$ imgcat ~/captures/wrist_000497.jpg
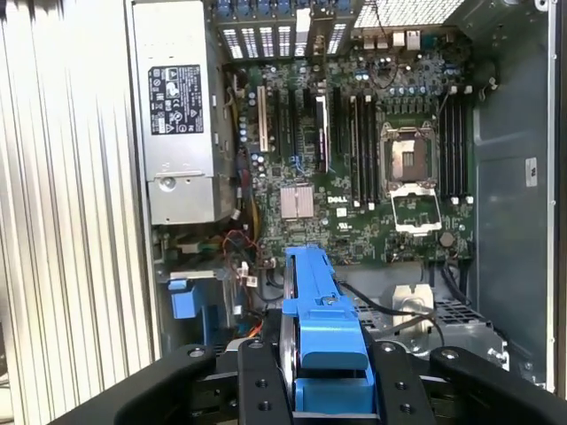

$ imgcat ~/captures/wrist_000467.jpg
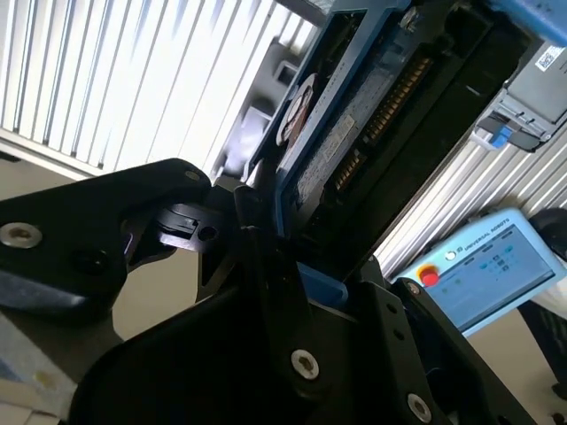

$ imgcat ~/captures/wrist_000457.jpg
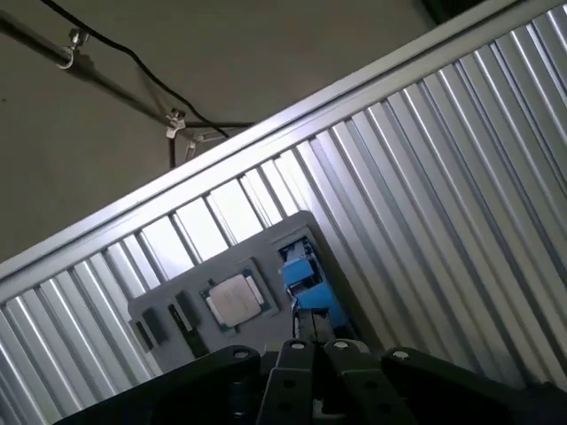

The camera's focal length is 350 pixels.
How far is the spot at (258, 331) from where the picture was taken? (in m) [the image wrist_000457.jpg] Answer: 0.341
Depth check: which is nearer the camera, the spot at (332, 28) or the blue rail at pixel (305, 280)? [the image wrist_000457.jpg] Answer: blue rail at pixel (305, 280)
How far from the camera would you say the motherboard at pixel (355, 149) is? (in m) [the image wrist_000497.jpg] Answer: 0.473
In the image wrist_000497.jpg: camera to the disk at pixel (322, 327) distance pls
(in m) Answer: 0.099
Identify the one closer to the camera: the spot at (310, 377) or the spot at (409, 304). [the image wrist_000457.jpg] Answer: spot at (310, 377)
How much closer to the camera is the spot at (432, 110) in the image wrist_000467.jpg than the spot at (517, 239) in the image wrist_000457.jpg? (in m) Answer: 0.257
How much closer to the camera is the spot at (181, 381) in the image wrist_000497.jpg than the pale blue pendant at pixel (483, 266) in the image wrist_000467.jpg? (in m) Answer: 0.512
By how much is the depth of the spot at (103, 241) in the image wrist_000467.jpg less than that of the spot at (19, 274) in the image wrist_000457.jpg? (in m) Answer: 0.283
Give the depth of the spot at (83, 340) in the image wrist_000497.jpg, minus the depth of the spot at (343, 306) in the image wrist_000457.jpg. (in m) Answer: 0.173
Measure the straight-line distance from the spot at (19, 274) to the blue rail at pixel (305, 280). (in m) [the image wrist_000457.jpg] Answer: 0.328
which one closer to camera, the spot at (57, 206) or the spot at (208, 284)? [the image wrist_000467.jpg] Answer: spot at (57, 206)
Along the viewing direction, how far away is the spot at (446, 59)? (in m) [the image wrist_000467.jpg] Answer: 0.084
